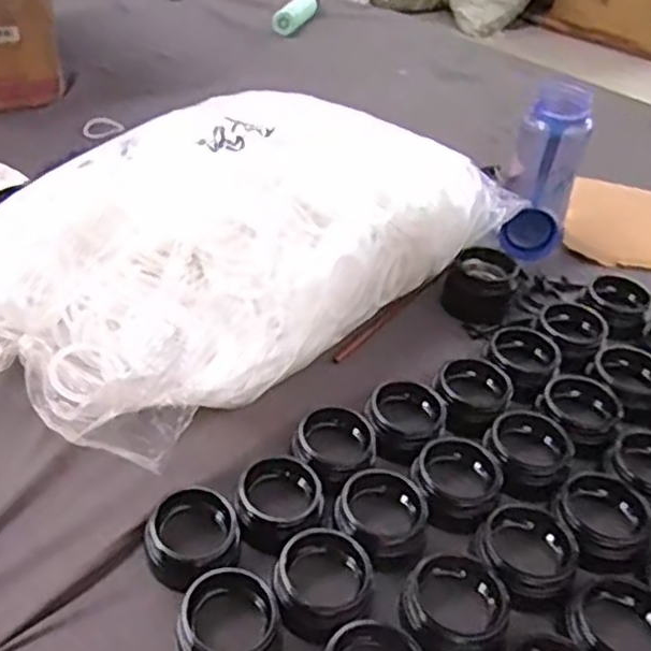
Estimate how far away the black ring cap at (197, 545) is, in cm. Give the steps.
Opposite edges: (182, 489), (182, 592)
Real size ≈ 7.2 cm
Size in pixels = 592 − 489 = 103 px
Focal length ≈ 700 px
Depth = focal length × real size ÷ size in pixels = 700 × 7.2 ÷ 103 = 48.9 cm
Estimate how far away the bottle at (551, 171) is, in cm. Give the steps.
Opposite edges: (565, 81), (514, 259)
Real size ≈ 20.3 cm
Size in pixels = √((565 − 514)² + (259 − 81)²) = 185 px
Depth = focal length × real size ÷ size in pixels = 700 × 20.3 ÷ 185 = 76.8 cm
